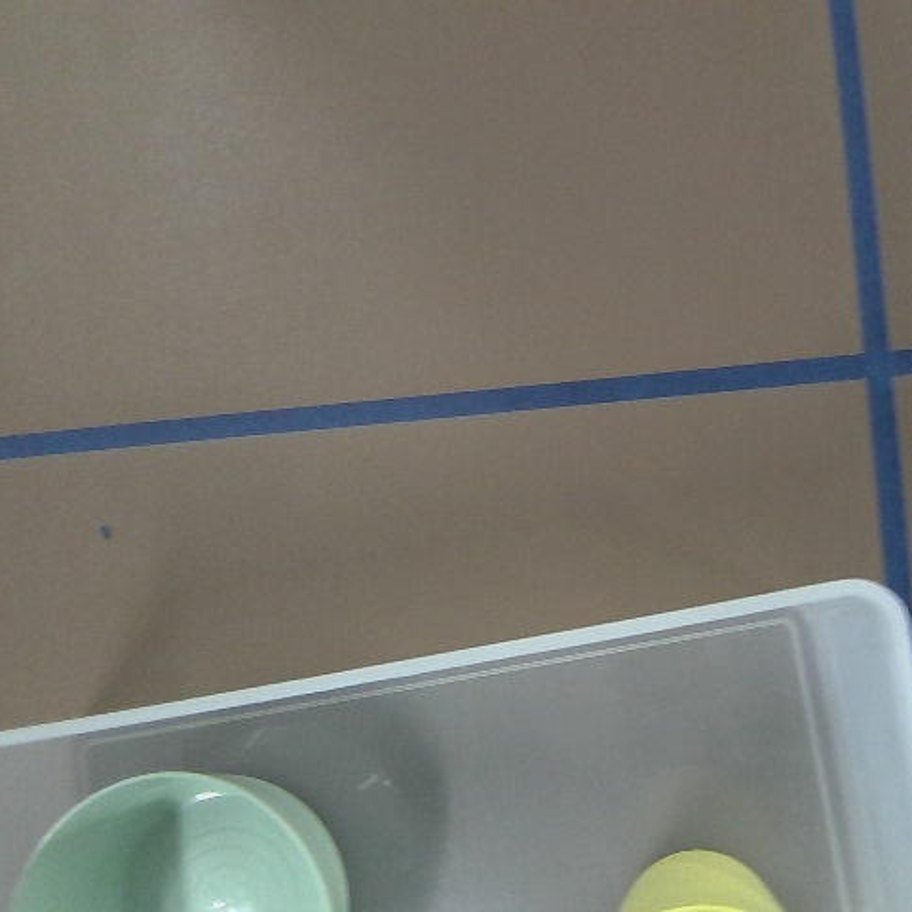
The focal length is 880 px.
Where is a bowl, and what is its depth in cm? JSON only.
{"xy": [162, 840], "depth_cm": 35.0}
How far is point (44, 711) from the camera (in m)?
0.365
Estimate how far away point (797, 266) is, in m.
0.352
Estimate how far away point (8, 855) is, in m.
0.355
